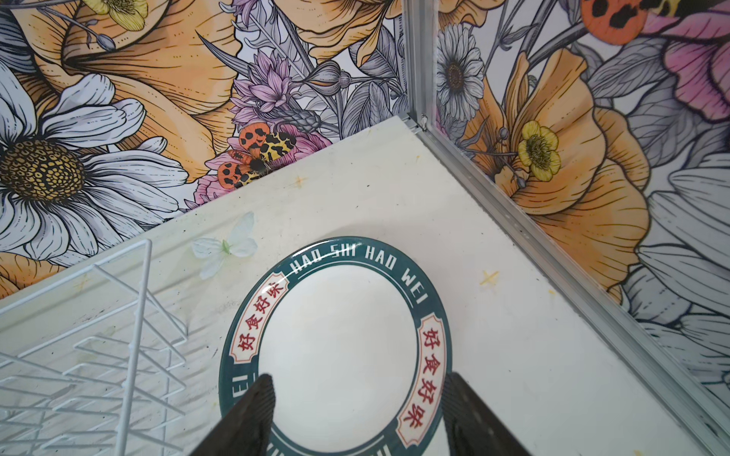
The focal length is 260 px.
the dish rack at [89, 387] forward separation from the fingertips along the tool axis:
5.6 inches.
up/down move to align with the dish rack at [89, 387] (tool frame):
Down 7.7 inches.
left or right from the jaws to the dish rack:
Left.
